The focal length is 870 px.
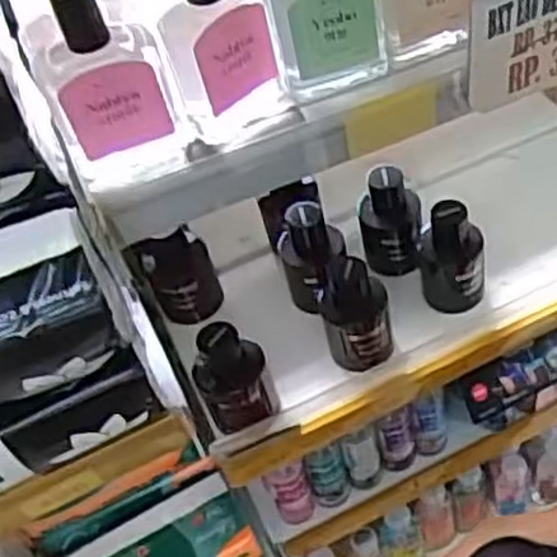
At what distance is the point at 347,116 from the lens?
0.495 meters

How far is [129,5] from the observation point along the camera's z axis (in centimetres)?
48.4

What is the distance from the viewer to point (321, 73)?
0.508 m

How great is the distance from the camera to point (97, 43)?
44.9 cm

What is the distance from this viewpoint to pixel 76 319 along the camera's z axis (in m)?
0.466

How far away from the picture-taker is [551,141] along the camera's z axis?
80.2cm

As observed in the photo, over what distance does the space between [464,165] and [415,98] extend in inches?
12.32

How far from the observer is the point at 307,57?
500mm

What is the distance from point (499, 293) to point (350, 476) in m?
0.255

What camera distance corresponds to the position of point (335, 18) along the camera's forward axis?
48.0 cm

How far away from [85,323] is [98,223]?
5.8 centimetres

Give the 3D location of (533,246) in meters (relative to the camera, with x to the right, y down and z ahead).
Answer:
(0.218, -0.028, 0.719)

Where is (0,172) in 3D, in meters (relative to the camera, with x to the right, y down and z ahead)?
(-0.137, -0.053, 0.474)

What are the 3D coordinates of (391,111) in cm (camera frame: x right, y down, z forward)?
(6.6, -9.6, 50.0)

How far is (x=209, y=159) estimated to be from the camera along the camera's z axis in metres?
0.491

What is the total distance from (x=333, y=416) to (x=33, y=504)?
20.8cm
